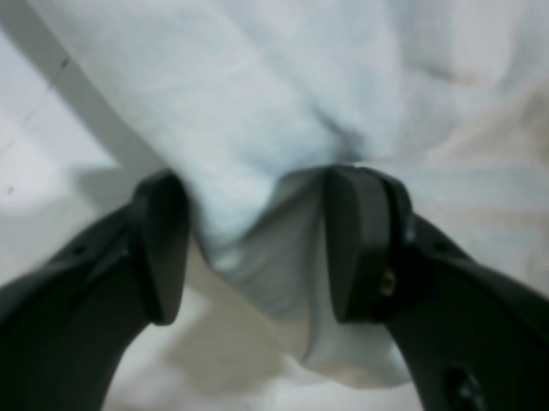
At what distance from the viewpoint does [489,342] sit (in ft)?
0.20

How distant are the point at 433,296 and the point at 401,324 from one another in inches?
0.58

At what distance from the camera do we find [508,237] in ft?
0.42

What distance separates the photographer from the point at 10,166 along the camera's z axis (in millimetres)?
111

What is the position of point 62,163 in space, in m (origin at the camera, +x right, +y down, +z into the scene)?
(-0.067, -0.013, 0.114)

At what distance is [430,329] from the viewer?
0.08 meters

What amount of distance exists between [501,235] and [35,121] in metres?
0.16

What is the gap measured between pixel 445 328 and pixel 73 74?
0.12 meters

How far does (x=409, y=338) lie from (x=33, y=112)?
0.12 metres

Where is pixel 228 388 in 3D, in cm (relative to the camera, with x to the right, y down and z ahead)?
(-1.7, 7.0, 13.6)

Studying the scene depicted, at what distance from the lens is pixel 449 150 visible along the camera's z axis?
0.404 feet

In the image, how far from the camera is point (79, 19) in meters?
0.10

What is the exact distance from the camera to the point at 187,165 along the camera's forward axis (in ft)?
0.33

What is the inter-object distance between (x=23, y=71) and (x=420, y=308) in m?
0.13

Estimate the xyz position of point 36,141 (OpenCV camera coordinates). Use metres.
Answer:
(-0.074, -0.020, 0.112)

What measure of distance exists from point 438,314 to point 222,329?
8.0cm

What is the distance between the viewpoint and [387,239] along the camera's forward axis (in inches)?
3.20

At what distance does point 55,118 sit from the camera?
112 mm
